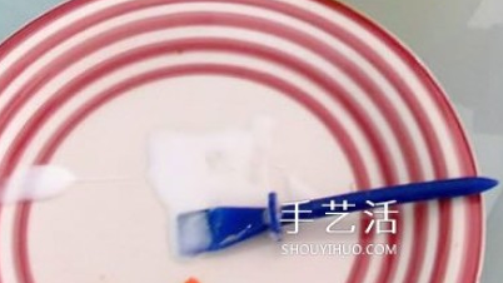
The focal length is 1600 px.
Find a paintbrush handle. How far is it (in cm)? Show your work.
Location: (387, 197)
Opposite edges: (282, 212), (494, 182)
Size in pixels = sqrt((494 - 282)**2 + (212 - 182)**2) = 214 px
Actual size ~ 10.4 cm
Depth = focal length * actual size / size in pixels = 1600 * 10.4 / 214 = 77.8 cm
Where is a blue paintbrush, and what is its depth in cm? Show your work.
Location: (277, 214)
Opposite edges: (177, 234), (492, 179)
Size in pixels = sqrt((492 - 177)**2 + (234 - 179)**2) = 320 px
Actual size ~ 15.5 cm
Depth = focal length * actual size / size in pixels = 1600 * 15.5 / 320 = 77.5 cm
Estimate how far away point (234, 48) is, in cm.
83.1
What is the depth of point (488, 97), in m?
0.866
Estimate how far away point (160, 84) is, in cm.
82.1
